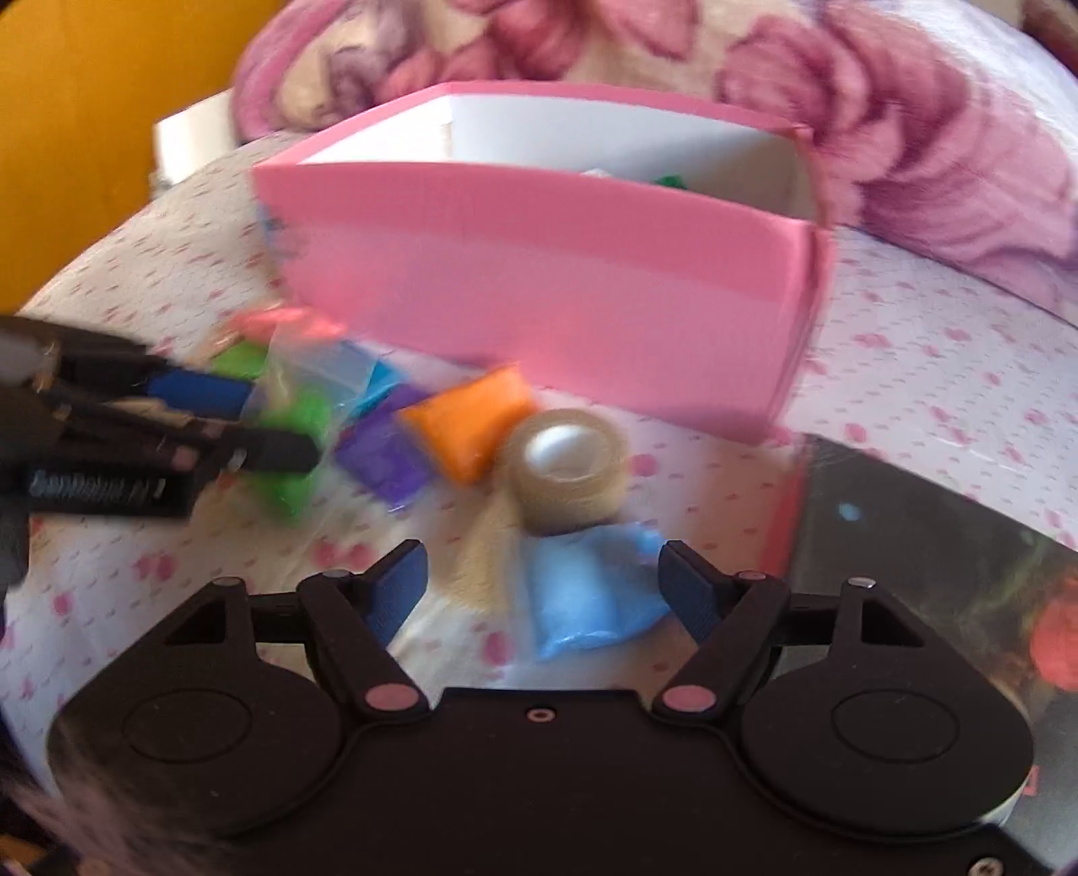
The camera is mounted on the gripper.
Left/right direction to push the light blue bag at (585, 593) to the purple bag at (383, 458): left.
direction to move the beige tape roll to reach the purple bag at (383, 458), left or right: left
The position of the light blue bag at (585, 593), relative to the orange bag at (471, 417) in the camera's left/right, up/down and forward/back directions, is 4 centimeters right, 6 centimeters down and 5 centimeters back.
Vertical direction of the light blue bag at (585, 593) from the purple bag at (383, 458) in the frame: down
